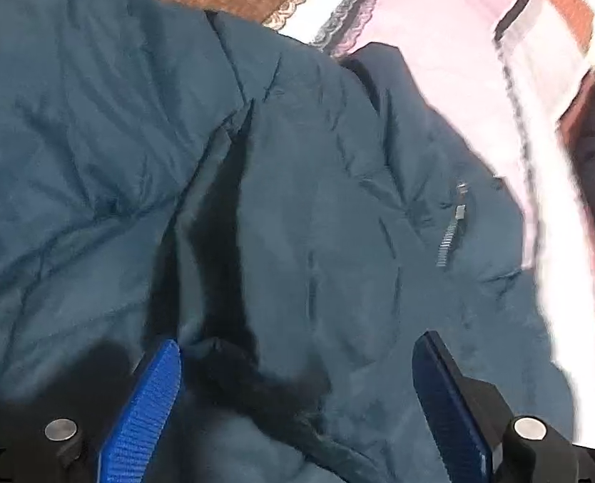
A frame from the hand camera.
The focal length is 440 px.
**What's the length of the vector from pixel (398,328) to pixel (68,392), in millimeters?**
176 mm.

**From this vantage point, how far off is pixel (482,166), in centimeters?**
38.1 cm.

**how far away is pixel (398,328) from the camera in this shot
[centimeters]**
23.9 cm.

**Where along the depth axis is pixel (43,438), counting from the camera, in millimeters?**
66 mm.

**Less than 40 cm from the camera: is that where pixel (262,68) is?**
Yes.

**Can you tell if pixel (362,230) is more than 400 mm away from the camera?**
No.

